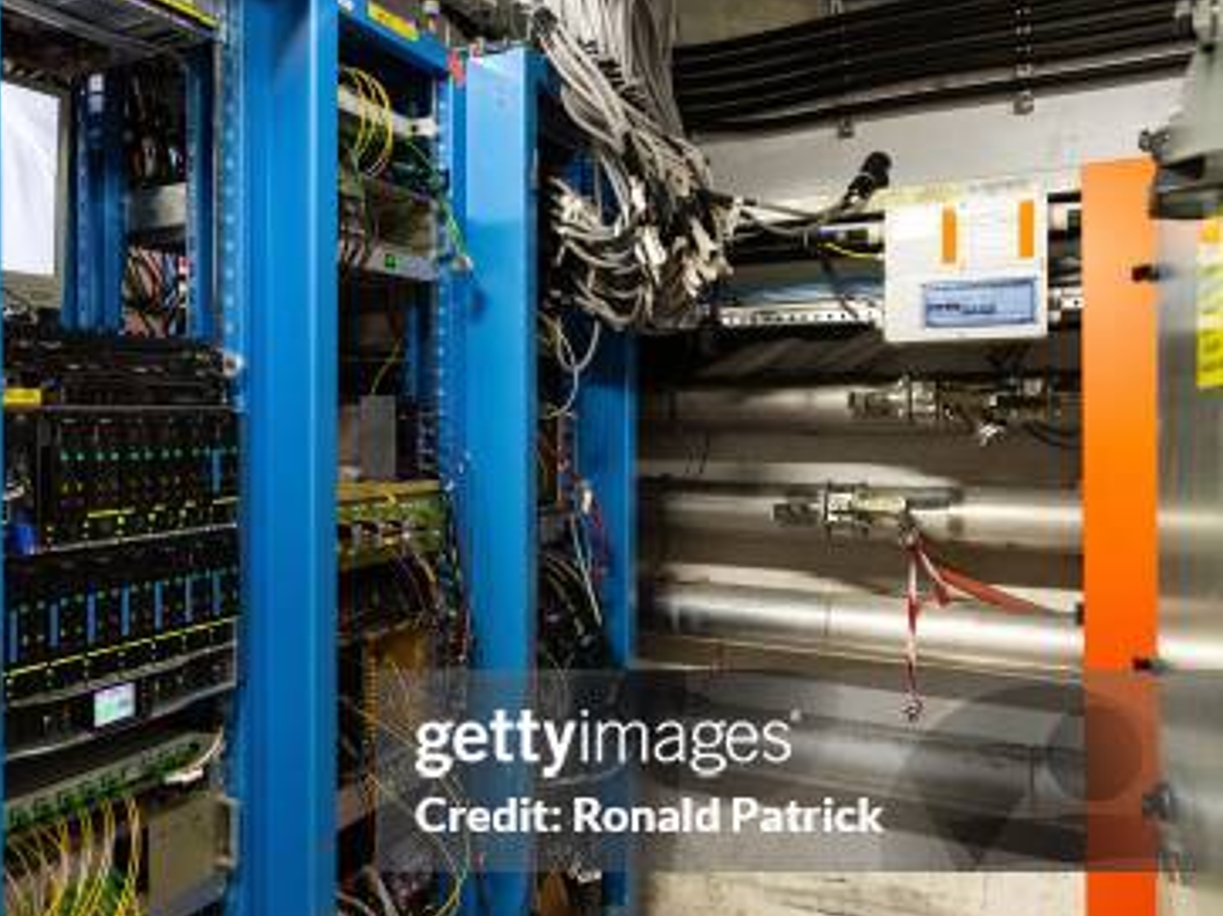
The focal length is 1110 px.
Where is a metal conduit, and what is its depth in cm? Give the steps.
Position in the image: (866, 627)
Edge pixels: (646, 606), (1082, 647)
Span in pixels = sqrt((1082 - 646)**2 + (647 - 606)**2) = 438 px
Actual span ~ 106.2 cm
Distance = focal length * actual span / span in pixels = 1110 * 106.2 / 438 = 269.1 cm
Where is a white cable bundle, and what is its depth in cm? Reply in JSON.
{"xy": [630, 147], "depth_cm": 237.2}
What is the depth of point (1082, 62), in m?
2.602
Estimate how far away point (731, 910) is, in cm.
291.3
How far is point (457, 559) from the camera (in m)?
2.303
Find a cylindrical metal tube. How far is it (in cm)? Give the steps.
Position in the image: (812, 515)
Edge pixels: (643, 505), (1082, 522)
Span in pixels = sqrt((1082 - 643)**2 + (522 - 505)**2) = 439 px
Actual span ~ 101.4 cm
Distance = focal length * actual span / span in pixels = 1110 * 101.4 / 439 = 256.4 cm
